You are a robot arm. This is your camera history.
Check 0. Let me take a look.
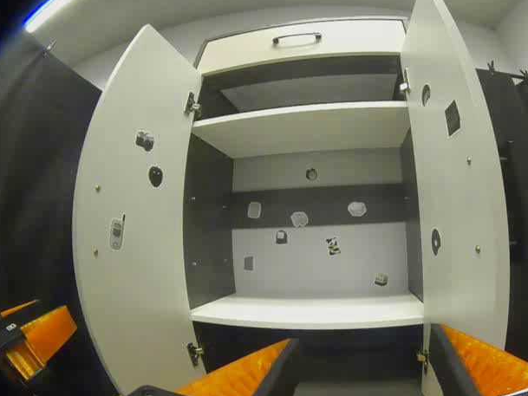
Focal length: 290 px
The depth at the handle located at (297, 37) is 58.7 centimeters.
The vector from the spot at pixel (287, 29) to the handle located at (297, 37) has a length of 5.6 centimeters.
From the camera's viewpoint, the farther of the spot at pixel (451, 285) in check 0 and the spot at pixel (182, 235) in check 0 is the spot at pixel (182, 235) in check 0.
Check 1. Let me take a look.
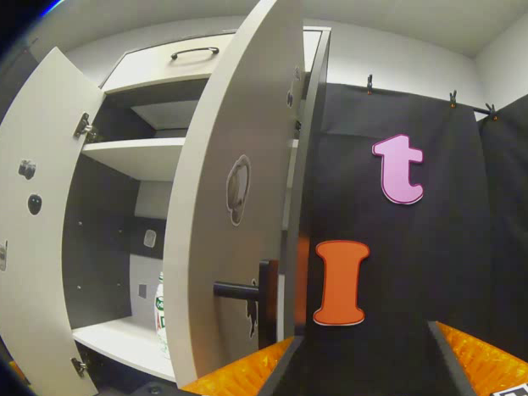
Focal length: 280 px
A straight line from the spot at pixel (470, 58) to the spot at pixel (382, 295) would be 218.9 centimeters long.
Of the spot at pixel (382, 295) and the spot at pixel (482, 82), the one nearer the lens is the spot at pixel (382, 295).
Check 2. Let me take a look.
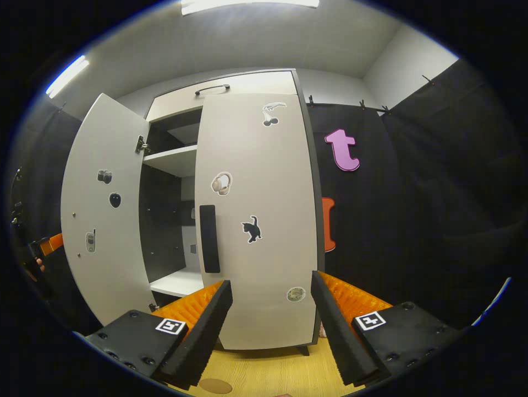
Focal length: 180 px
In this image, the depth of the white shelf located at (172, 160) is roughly 51.5 centimeters.
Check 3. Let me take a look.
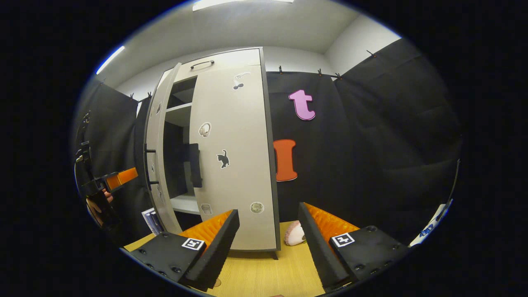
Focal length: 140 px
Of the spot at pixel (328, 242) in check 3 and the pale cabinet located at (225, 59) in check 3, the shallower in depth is the spot at pixel (328, 242) in check 3.
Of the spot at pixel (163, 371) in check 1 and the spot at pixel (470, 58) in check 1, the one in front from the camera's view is the spot at pixel (163, 371) in check 1.
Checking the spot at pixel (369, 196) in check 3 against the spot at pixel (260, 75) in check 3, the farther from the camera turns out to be the spot at pixel (369, 196) in check 3.
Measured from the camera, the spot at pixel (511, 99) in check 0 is 79.2 centimeters away.
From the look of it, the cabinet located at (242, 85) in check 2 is 45.7 centimeters from the camera.
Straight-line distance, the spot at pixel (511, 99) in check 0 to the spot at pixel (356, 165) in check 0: 87.0 centimeters.
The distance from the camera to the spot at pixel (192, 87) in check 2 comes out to 47.8 centimeters.
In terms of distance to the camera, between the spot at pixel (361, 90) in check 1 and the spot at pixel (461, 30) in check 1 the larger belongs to the spot at pixel (461, 30) in check 1.
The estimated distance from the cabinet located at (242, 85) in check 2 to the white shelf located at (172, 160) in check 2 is 36.0 centimeters.
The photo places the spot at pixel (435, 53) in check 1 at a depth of 144.0 centimeters.
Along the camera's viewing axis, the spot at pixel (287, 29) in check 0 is 60.3 centimeters out.
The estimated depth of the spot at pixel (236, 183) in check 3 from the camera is 38.2 centimeters.
